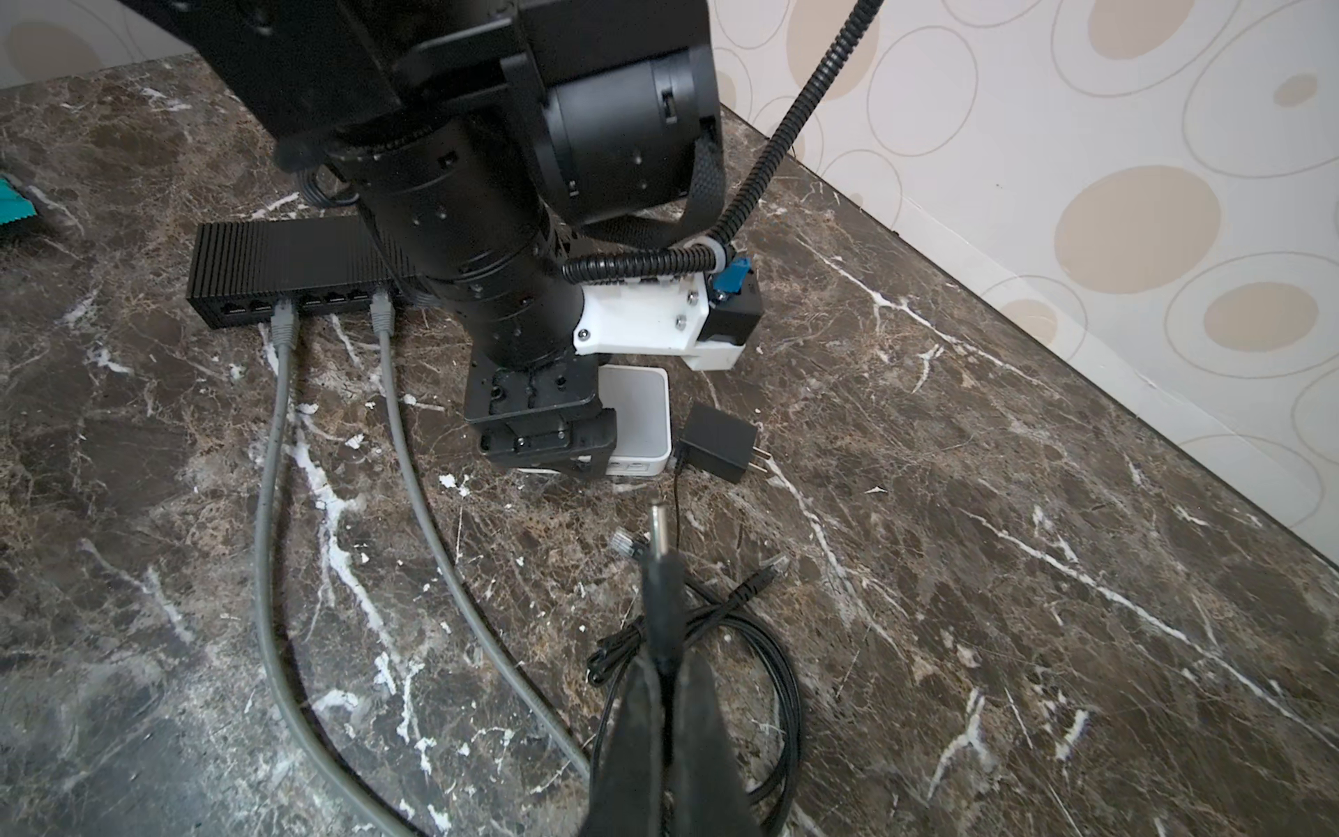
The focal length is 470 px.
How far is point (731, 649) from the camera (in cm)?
27.6
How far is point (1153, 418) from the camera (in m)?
0.46
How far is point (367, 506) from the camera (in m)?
0.28
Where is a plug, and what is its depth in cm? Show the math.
Position in the image: (718, 437)
Opposite edges: (717, 475), (733, 417)
Span in pixels = sqrt((733 - 717)^2 + (475 - 417)^2) = 60 px
Actual span: about 3.9 cm
Depth = focal length * actual span / span in pixels = 470 * 3.9 / 60 = 30.6 cm
